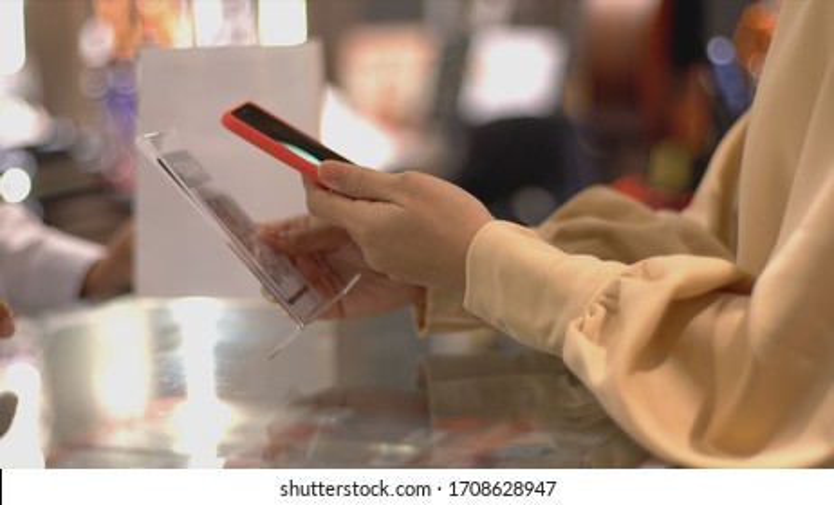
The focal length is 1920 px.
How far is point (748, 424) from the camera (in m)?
1.238
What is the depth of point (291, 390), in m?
1.480
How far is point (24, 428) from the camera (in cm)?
139.5
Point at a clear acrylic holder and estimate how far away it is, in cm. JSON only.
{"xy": [240, 233], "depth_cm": 146.8}
